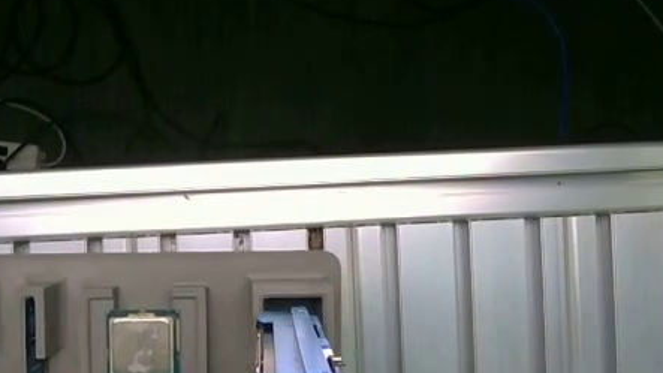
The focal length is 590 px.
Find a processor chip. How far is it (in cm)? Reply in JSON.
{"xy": [142, 345], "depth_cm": 30.1}
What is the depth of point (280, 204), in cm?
32.3
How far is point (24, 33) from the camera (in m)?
1.15
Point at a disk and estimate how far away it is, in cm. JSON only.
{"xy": [298, 363], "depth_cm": 18.3}
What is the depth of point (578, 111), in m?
1.17
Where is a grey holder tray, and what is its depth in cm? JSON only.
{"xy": [217, 273], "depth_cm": 31.4}
